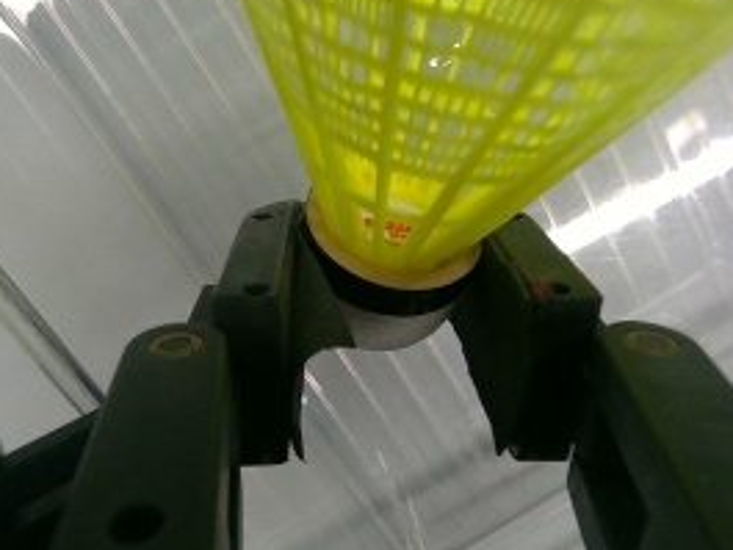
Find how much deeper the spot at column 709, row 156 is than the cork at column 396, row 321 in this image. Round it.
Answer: The spot at column 709, row 156 is farther by 2 inches.
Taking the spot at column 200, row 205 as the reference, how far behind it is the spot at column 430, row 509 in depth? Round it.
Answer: Around 1 inch deeper.
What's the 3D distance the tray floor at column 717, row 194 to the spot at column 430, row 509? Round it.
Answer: Close to 4 inches.
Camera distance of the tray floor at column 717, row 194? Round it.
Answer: That's 6 inches.
